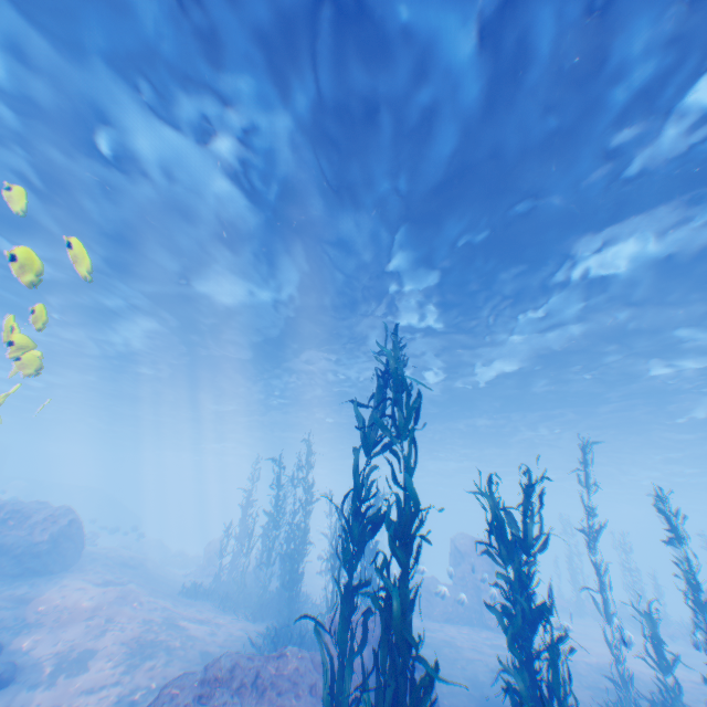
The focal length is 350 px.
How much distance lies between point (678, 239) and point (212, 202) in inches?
584

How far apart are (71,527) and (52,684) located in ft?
30.6

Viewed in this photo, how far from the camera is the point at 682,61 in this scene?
721 centimetres

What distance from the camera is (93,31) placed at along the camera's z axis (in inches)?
304

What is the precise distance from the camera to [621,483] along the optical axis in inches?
1705

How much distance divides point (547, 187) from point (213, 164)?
9557 mm

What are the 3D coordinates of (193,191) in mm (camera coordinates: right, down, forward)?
(-5062, -5133, 11211)

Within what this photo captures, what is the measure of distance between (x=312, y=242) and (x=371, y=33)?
626 cm

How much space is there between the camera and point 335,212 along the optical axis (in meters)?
11.4

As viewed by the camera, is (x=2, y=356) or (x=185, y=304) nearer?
(x=185, y=304)

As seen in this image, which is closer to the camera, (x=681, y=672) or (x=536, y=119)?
(x=536, y=119)

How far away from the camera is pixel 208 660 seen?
35.4 ft

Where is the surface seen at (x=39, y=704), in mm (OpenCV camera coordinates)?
(-7932, 8852, 8922)

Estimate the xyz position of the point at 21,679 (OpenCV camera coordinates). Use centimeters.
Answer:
(-915, 900, 974)

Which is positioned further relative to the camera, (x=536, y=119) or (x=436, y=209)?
(x=436, y=209)

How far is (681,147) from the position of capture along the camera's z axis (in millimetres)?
8672

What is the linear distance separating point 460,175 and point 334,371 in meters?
14.5

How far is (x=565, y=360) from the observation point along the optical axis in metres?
18.4

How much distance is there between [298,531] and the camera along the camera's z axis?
15797mm

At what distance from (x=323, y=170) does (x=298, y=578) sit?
15356 millimetres

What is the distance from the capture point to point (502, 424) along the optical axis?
1113 inches

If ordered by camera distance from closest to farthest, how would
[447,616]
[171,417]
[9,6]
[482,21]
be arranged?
1. [482,21]
2. [9,6]
3. [447,616]
4. [171,417]

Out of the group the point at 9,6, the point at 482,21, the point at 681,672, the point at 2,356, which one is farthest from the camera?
the point at 2,356
